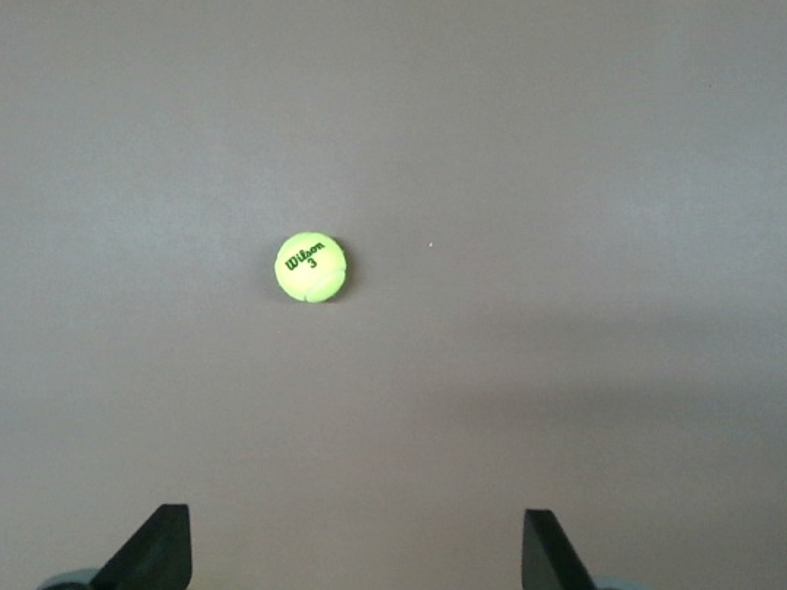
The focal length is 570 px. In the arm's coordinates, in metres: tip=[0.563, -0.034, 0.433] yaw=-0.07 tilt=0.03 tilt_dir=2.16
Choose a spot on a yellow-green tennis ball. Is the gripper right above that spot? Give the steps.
Yellow-green tennis ball: pixel (311, 262)
Where the gripper would land: (390, 358)
Gap right in the picture ≈ -0.070 m
Gap up in the picture ≈ 0.100 m
Picture right, in the arm's axes = (cos(yaw), sin(yaw)) = (cos(-0.07), sin(-0.07)) = (0.998, -0.070)
Picture up, in the arm's axes = (-sin(yaw), cos(yaw)) = (0.070, 0.998)
Move = gap right × picture right + gap up × picture up = -0.070 × (0.998, -0.070) + 0.100 × (0.070, 0.998) = (-0.063, 0.105) m
Goal = tip + move = (0.563, -0.034) + (-0.063, 0.105) = (0.500, 0.071) m
Distance to move = √((-0.063)² + 0.105²) = 0.122 m
Lined up (within 0.02 m)? 0.122 ≥ 0.02, so no
